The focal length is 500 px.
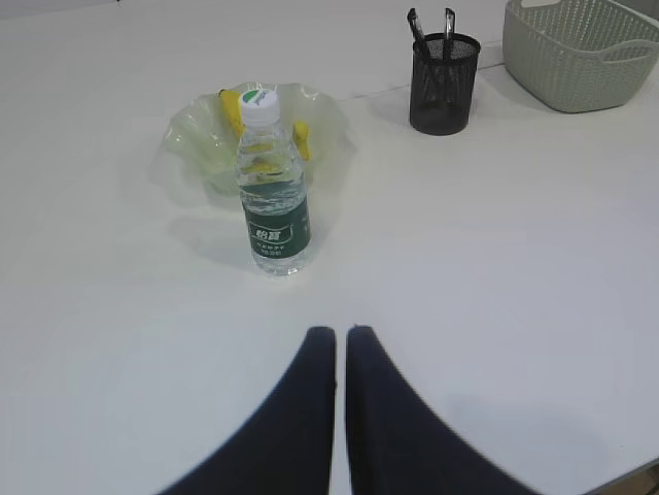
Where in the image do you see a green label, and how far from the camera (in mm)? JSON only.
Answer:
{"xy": [279, 233], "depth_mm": 453}

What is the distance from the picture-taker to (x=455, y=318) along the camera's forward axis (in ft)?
1.476

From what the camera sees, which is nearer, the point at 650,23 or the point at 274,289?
the point at 274,289

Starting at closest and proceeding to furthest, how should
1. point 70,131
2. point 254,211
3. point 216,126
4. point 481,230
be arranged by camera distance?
point 254,211 → point 481,230 → point 216,126 → point 70,131

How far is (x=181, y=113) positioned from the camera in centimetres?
62.9

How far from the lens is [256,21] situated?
995 mm

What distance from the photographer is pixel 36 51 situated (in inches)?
36.54

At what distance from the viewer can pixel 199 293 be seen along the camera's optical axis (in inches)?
19.00

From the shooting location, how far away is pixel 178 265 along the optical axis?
511 mm

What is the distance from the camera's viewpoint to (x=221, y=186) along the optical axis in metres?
0.579

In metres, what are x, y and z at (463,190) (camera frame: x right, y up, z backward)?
(0.154, 0.047, -0.583)

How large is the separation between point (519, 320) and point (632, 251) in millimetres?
155

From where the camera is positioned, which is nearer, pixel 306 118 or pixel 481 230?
pixel 481 230

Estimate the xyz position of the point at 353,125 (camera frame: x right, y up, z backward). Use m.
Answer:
(0.032, 0.145, -0.696)

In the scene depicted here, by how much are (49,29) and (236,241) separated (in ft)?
2.519

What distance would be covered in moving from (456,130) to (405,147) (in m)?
0.077

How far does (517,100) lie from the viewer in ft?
2.389

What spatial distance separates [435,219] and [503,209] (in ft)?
0.250
